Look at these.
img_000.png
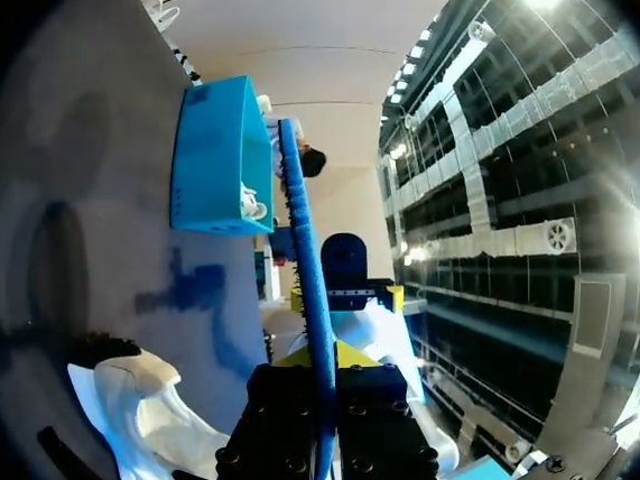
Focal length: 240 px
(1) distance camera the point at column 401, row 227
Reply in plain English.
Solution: It's about 7.05 m away.
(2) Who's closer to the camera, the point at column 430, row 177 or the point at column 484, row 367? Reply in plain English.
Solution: The point at column 484, row 367 sits closer.
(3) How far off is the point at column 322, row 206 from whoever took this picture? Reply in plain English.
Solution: Somewhere near 2.62 m.
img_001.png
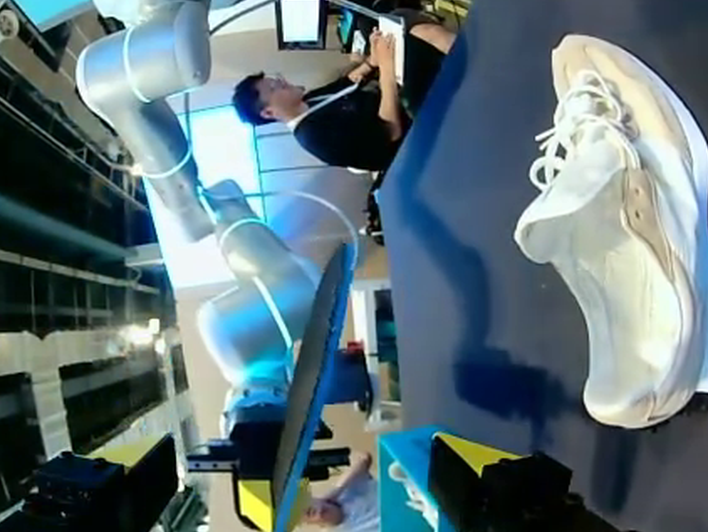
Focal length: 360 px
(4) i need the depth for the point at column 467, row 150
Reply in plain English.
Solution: Maybe 0.52 m.
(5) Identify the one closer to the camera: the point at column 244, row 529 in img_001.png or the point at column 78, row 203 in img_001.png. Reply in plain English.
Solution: The point at column 244, row 529 in img_001.png is the nearer one.
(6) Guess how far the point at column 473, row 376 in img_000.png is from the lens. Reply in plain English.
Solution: Its depth is about 3.96 m.
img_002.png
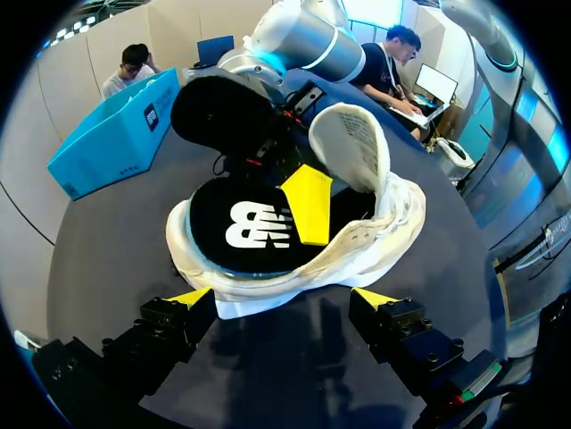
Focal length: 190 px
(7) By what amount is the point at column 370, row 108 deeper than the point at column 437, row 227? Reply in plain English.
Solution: 0.22 m more distance.
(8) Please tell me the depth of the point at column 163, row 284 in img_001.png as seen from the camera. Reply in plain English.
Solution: 6.04 m from the camera.
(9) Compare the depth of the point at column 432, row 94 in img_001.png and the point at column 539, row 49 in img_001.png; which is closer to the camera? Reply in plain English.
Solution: It looks like the point at column 539, row 49 in img_001.png is nearer.
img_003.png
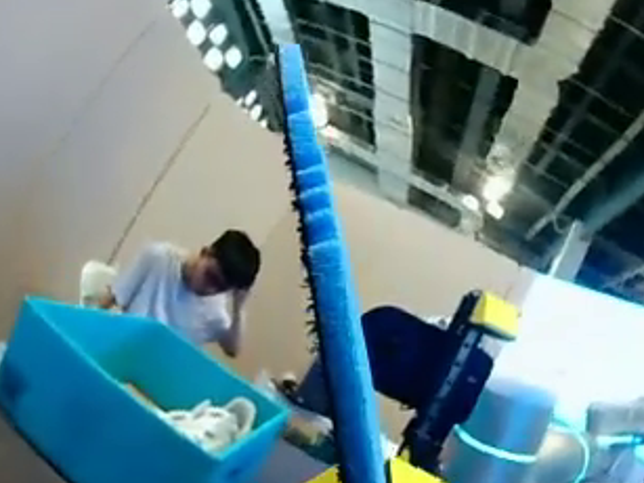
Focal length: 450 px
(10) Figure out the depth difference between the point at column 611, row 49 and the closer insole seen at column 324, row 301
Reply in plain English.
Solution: My estimate is 3.32 m.
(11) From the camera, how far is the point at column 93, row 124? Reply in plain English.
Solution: It's roughly 1.78 m from the lens.
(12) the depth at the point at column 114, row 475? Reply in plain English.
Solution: The point at column 114, row 475 sits about 0.38 m away.
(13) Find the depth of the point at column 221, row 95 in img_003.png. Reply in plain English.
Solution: 2.51 m, roughly.
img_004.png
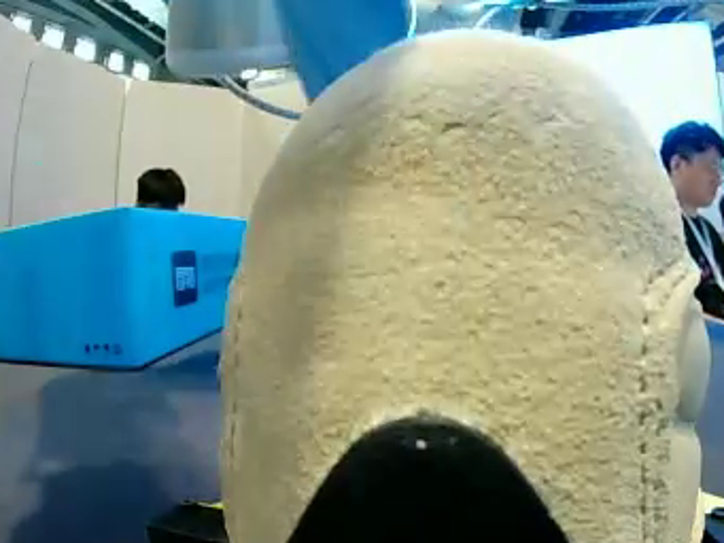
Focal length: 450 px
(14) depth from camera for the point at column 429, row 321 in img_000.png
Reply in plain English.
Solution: 5.83 m, roughly.
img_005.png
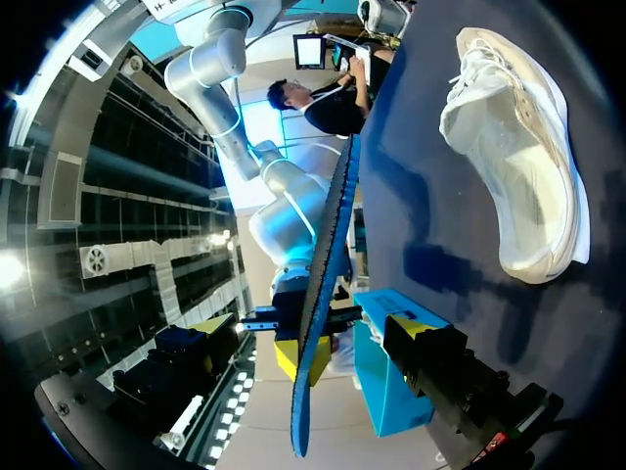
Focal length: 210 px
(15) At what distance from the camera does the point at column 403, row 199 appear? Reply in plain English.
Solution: The depth is 0.52 m.
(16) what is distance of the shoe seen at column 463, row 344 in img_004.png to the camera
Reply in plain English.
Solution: The camera is 0.06 m from the shoe seen at column 463, row 344 in img_004.png.
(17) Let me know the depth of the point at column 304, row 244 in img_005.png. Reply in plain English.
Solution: It's about 0.37 m away.
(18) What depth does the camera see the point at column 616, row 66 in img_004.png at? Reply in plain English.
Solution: 1.53 m, roughly.
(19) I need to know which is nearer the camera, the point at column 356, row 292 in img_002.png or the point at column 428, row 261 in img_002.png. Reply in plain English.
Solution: Should be the point at column 356, row 292 in img_002.png.
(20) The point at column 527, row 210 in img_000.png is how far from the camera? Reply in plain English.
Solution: That's 3.01 m.
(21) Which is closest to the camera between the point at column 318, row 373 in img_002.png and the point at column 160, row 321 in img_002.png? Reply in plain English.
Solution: Pretty sure it's the point at column 160, row 321 in img_002.png.
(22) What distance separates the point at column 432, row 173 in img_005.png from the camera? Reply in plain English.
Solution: It's 0.35 m away.
